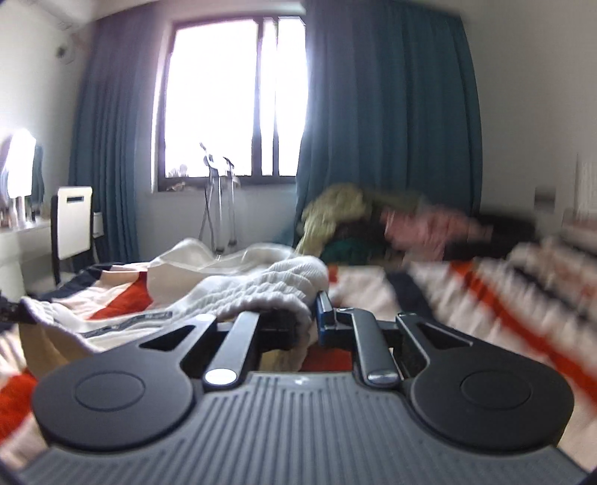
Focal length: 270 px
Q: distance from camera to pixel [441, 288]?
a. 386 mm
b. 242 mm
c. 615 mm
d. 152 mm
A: c. 615 mm
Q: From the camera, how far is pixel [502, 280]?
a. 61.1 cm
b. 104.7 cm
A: a. 61.1 cm
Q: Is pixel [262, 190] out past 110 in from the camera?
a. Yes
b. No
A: b. No
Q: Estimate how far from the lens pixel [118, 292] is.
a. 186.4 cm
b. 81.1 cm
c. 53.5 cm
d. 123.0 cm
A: c. 53.5 cm
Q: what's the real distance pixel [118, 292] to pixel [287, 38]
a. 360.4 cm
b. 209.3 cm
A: b. 209.3 cm
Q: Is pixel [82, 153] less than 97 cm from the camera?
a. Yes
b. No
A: b. No
